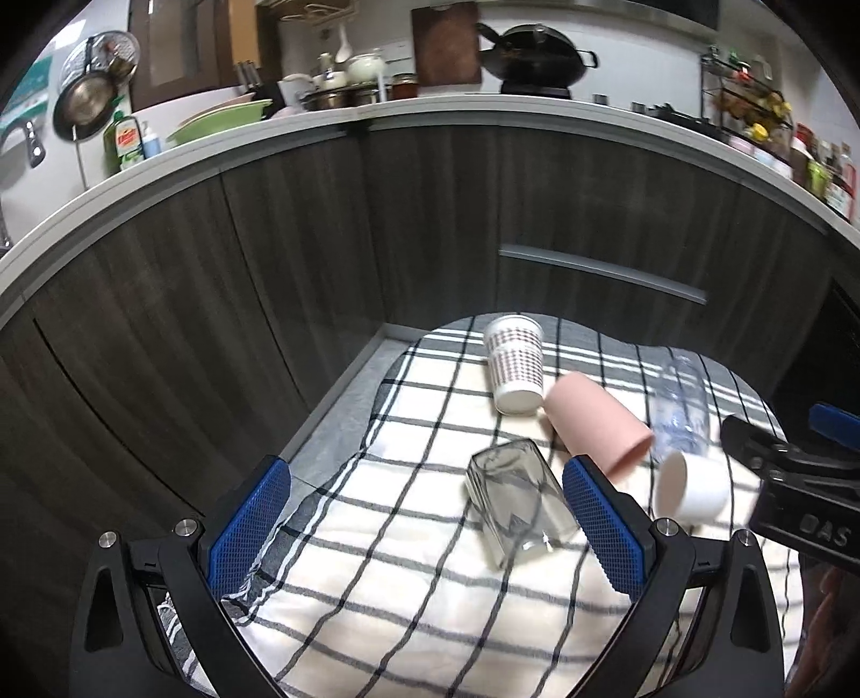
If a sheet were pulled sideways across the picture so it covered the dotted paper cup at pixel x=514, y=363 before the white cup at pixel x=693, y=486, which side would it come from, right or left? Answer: left
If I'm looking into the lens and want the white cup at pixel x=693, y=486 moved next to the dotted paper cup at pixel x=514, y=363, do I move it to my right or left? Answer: right
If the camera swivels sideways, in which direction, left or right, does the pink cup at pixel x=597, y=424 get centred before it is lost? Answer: right
